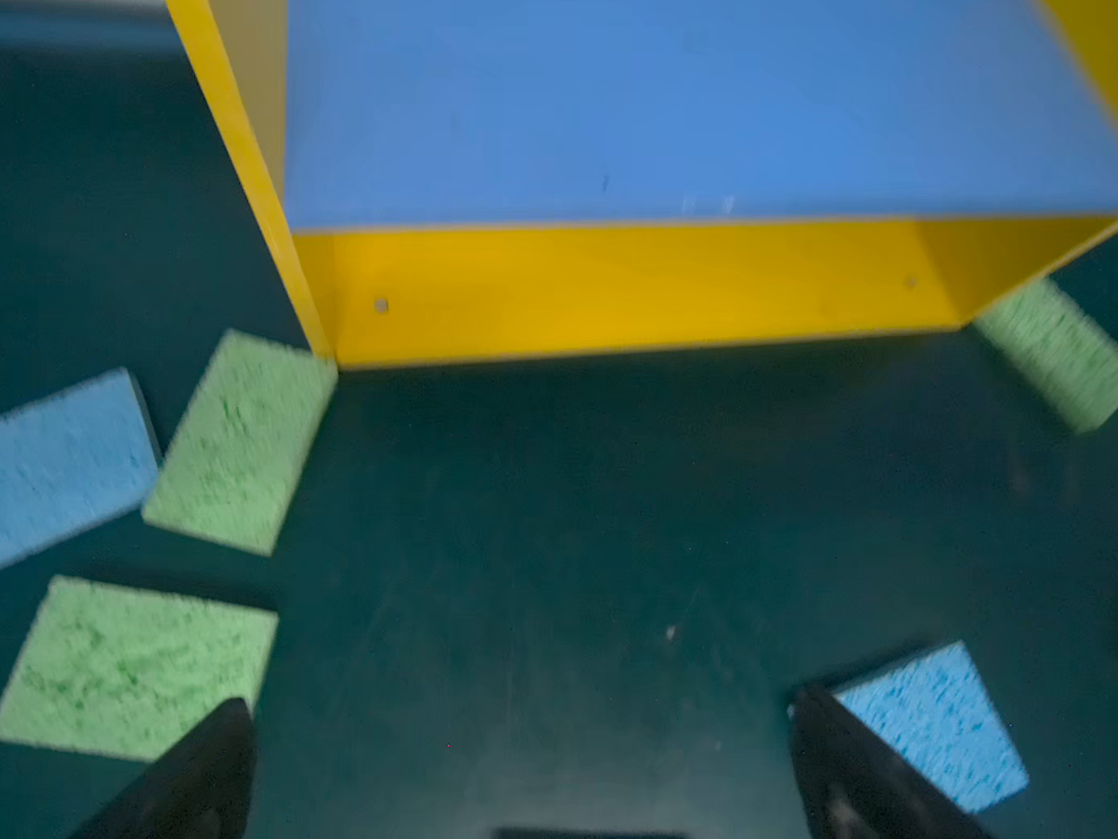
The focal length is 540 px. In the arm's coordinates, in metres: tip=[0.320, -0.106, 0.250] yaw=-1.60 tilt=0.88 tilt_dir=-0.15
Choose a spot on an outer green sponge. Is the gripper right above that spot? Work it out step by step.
Outer green sponge: pixel (241, 444)
Going straight down, the gripper lands at: (449, 673)
Error right in the image: about -0.126 m
Error up in the image: about 0.115 m
Image right, in the arm's axes = (cos(yaw), sin(yaw)) = (cos(-1.60), sin(-1.60)) = (-0.029, -1.000)
Image up, in the arm's axes = (-sin(yaw), cos(yaw)) = (1.000, -0.029)
Move = error right * image right + error up * image up = -0.126 * (-0.029, -1.000) + 0.115 * (1.000, -0.029) = (0.119, 0.123) m
New position = tip + move = (0.320, -0.106) + (0.119, 0.123) = (0.439, 0.017) m
Distance to move = sqrt(0.119^2 + 0.123^2) = 0.171 m
Lined up (within 0.02 m)? 0.171 >= 0.02, so no
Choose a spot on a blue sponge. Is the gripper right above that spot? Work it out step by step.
Blue sponge: pixel (10, 484)
Going straight down, the gripper lands at: (449, 673)
Error right in the image: about -0.247 m
Error up in the image: about 0.093 m
Image right, in the arm's axes = (cos(yaw), sin(yaw)) = (cos(-1.60), sin(-1.60)) = (-0.029, -1.000)
Image up, in the arm's axes = (-sin(yaw), cos(yaw)) = (1.000, -0.029)
Move = error right * image right + error up * image up = -0.247 * (-0.029, -1.000) + 0.093 * (1.000, -0.029) = (0.100, 0.244) m
New position = tip + move = (0.320, -0.106) + (0.100, 0.244) = (0.420, 0.138) m
Distance to move = sqrt(0.100^2 + 0.244^2) = 0.264 m
Lined up (within 0.02 m)? 0.264 >= 0.02, so no
